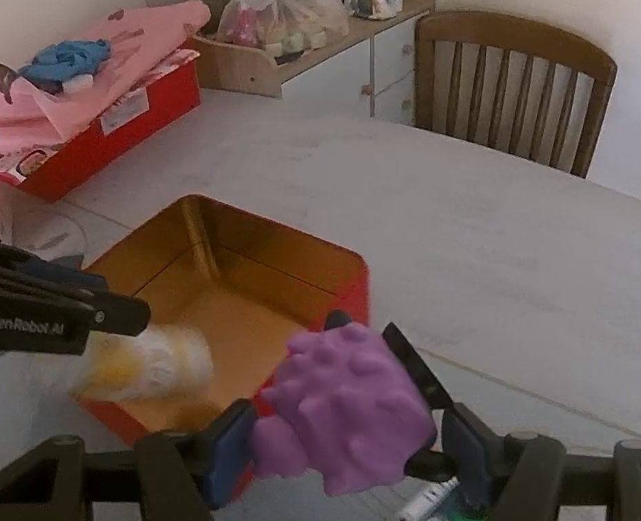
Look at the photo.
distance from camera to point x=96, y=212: 537 millimetres
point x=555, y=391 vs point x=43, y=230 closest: point x=555, y=391
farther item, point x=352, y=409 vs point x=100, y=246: point x=100, y=246
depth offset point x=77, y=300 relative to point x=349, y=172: -372 millimetres
